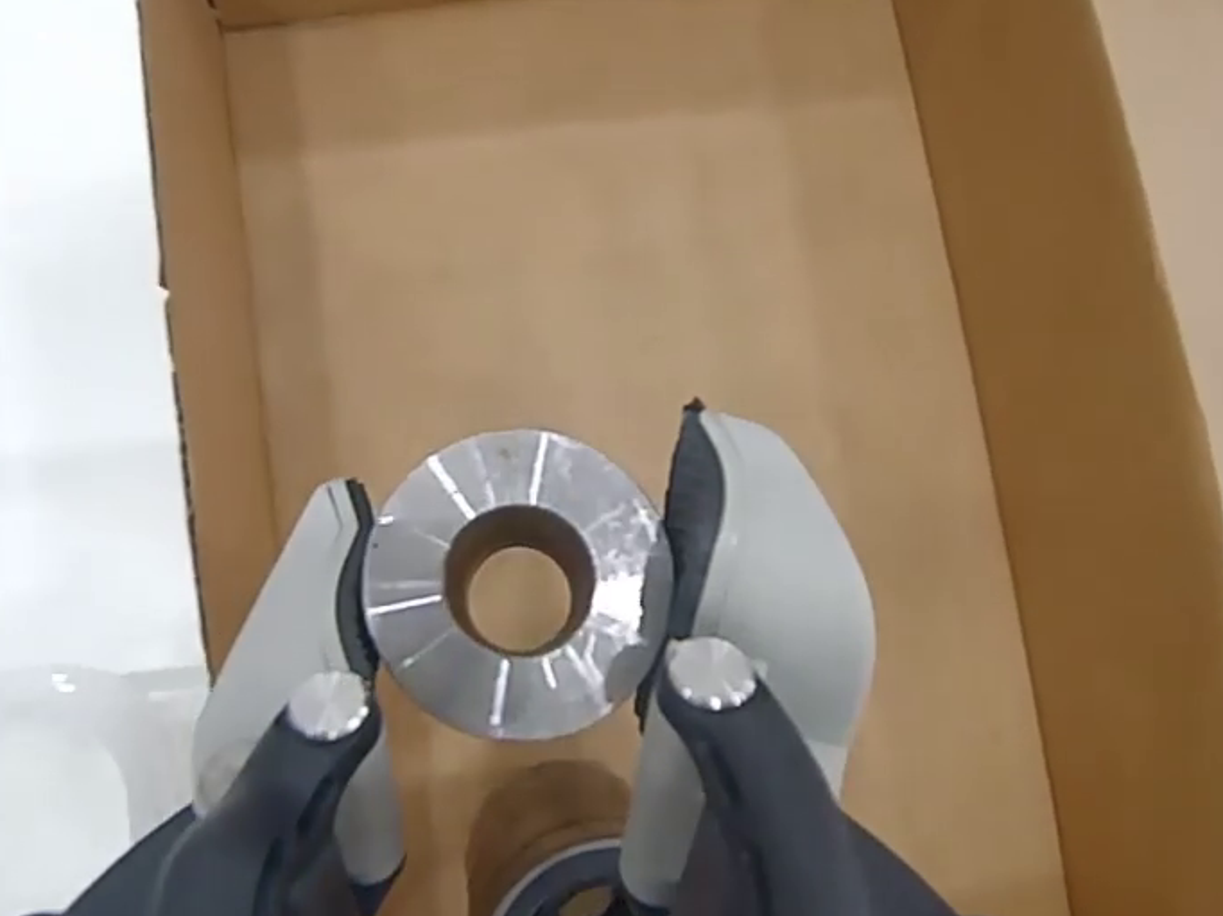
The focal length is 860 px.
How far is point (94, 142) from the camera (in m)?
0.235
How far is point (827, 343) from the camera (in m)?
0.241
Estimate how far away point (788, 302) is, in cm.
24.1
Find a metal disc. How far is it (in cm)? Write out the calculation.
Position in the image: (544, 490)
Opposite edges: (517, 431), (517, 739)
Size in the image = 739 - 431 = 308 px
Real size ≈ 4.0 cm
Distance from the camera = focal length * real size / size in the image = 860 * 4.0 / 308 = 11.2 cm
